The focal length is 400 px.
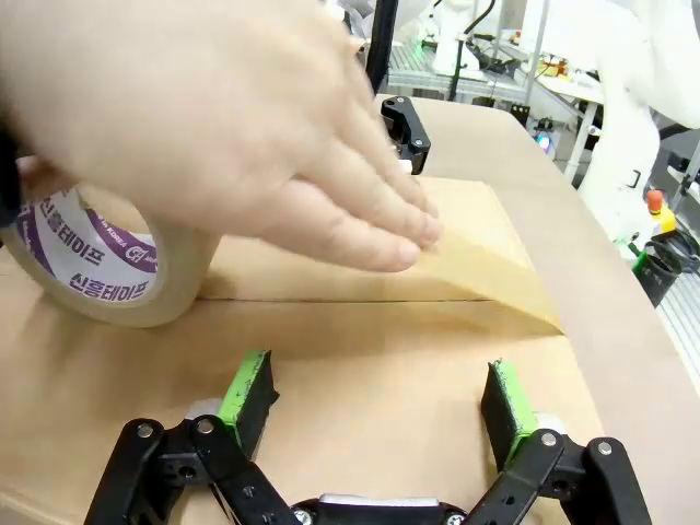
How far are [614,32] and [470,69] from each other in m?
1.067

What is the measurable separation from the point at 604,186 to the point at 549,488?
63.2 centimetres

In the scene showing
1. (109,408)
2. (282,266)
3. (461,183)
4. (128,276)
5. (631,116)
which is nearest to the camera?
(109,408)

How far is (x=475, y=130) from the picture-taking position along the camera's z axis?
0.625m

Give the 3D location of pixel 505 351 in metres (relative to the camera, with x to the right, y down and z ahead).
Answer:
(0.066, 0.035, 0.158)

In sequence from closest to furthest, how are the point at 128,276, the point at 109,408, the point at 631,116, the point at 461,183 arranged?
the point at 109,408
the point at 128,276
the point at 461,183
the point at 631,116

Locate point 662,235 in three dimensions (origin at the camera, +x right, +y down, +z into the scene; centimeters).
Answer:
(66.4, -7.0, 65.7)

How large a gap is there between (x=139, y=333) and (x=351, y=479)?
0.117 m

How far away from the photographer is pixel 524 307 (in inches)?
7.31

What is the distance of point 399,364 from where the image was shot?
15.0 cm

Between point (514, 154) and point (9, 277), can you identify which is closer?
point (9, 277)

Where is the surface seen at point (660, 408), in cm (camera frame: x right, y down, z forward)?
(27.2, 12.3, 25.5)

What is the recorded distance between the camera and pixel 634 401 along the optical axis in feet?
0.861

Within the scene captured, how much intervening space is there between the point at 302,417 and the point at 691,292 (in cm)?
82.1

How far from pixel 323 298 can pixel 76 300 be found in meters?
0.127

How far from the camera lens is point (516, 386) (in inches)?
4.57

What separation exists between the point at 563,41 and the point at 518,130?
121.6cm

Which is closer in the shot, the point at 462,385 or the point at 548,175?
the point at 462,385

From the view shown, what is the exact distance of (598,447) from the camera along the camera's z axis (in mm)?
83

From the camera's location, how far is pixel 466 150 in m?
0.563

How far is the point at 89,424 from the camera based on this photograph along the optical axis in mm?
116

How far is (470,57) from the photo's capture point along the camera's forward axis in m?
1.429

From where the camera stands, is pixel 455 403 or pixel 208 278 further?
pixel 208 278
